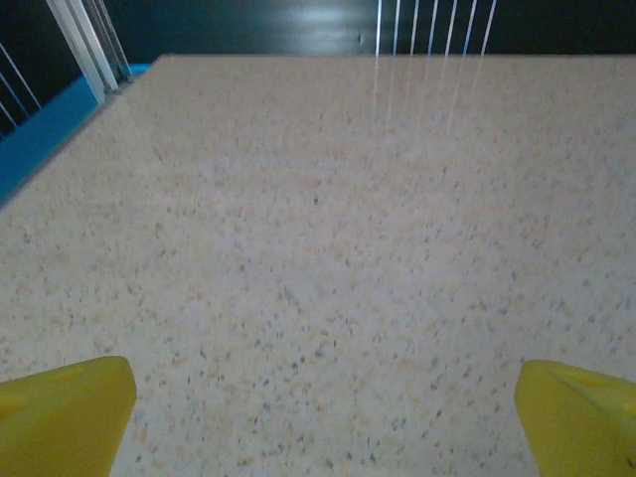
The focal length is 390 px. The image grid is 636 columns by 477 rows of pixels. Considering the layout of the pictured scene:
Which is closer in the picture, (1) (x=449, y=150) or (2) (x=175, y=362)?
(2) (x=175, y=362)

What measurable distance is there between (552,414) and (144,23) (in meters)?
0.52

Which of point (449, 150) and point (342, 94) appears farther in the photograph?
point (342, 94)

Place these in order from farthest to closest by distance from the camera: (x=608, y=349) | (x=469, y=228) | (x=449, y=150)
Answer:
(x=449, y=150), (x=469, y=228), (x=608, y=349)

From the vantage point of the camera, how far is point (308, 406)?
16.7 centimetres

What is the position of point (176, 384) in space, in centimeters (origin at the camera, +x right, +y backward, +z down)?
(-6.5, -17.7, 6.7)

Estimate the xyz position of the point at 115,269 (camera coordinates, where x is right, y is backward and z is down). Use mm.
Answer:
(-120, -228, 19)

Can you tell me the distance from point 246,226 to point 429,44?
306mm

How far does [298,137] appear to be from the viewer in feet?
1.04

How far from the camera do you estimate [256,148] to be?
0.31m

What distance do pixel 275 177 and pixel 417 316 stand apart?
14.5 cm

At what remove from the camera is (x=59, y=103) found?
0.42 m

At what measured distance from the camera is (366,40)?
16.43 inches

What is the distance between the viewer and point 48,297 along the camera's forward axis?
0.710 ft

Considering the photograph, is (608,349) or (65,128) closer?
(608,349)

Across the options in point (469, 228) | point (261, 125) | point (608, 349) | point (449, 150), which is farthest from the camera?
point (261, 125)

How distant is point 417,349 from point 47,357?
7.17 inches

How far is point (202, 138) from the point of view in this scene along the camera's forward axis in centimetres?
32.4

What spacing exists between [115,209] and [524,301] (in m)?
0.26

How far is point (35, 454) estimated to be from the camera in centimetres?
6.4

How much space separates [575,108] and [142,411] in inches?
15.04

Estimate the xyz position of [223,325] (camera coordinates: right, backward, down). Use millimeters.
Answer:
(-48, -197, 45)

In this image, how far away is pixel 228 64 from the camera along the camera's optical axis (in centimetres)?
43.1
